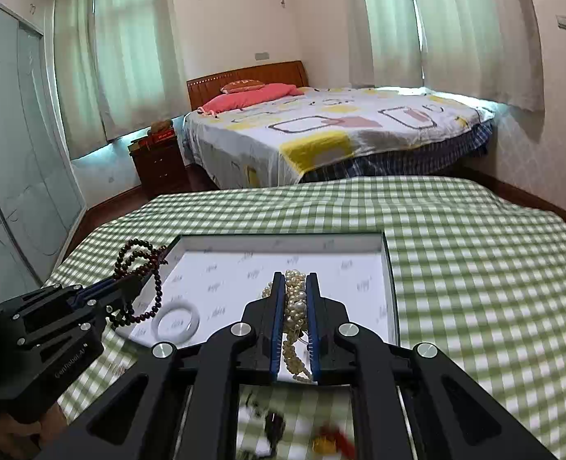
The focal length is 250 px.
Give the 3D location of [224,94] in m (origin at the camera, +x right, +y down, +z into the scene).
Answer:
(-0.569, -1.283, 2.115)

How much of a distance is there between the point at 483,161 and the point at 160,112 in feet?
9.11

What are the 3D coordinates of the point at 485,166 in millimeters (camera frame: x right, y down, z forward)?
(1361, -413, 1259)

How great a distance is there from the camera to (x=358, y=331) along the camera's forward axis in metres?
0.08

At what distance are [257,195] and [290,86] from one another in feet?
6.66

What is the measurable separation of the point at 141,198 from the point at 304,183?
212.0cm

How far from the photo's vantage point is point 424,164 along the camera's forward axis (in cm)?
89.8

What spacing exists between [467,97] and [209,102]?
7.057ft

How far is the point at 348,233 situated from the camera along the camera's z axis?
1.118 feet

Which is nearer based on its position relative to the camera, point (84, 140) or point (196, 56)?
point (84, 140)

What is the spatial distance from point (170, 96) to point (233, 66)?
77.6 cm

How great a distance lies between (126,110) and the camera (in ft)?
6.19

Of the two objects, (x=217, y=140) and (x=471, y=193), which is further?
(x=217, y=140)

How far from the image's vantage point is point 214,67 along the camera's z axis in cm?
219.7

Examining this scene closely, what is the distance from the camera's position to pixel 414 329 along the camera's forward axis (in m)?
0.23

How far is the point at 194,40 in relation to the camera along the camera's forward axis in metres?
1.96

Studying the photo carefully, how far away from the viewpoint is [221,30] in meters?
2.02

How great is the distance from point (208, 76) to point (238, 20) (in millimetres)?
786

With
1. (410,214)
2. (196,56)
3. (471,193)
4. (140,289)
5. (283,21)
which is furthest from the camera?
(283,21)

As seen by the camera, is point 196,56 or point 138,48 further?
point 196,56

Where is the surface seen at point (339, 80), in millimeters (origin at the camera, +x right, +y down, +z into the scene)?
(557, -1508, 2200)

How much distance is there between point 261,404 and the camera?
0.20 m

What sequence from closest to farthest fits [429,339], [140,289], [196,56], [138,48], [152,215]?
[140,289], [429,339], [152,215], [138,48], [196,56]
